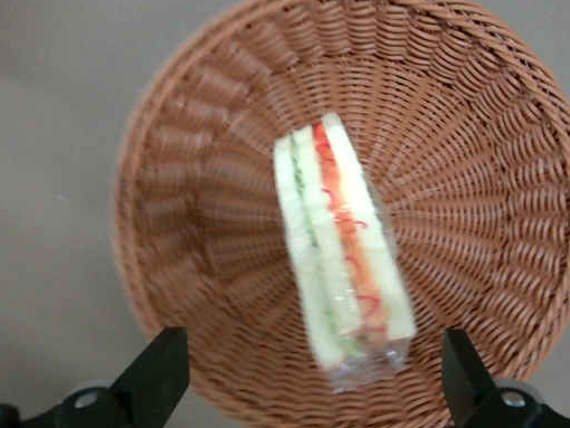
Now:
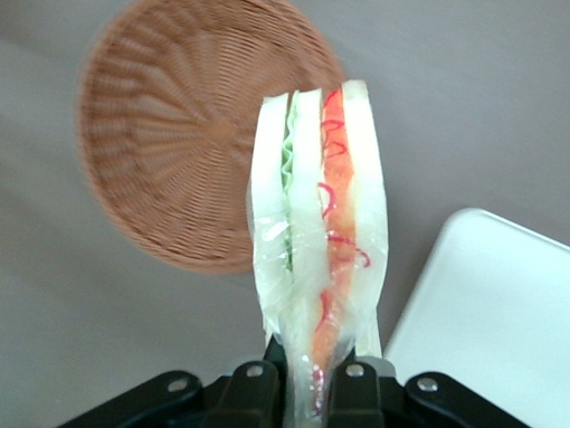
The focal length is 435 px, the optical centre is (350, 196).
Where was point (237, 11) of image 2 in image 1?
[396, 30]
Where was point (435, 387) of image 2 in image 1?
on the gripper
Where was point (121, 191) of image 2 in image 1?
[187, 317]
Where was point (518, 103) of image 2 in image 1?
out of view
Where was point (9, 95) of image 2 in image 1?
out of view
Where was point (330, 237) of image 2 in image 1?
out of view
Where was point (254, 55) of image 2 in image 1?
[405, 97]
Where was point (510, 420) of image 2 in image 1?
on the gripper
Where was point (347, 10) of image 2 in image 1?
[543, 34]
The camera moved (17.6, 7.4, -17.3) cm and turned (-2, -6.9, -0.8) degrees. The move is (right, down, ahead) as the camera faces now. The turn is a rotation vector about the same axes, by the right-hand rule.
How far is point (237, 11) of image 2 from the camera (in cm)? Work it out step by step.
Match in image 1: (396, 30)
Lens distortion: small
With the camera's turn undone = (396, 30) rotated by (2, 6.9, 0.8) degrees = (454, 10)
Disparity in x = 454 - 237 = 217 px
Pixels from centre = 454 - 350 = 104 px
Depth = (focal length * move right - pixels from centre * move ahead) / disparity = (435 * 17.6 - 104 * (-17.3)) / 217 = (7656 - (-1799.2)) / 217 = 9455.2 / 217 = 43.6 cm
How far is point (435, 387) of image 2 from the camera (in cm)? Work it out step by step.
Match in image 1: it moves with the camera, so can't triangulate
Depth by eye ~ 10.6 cm
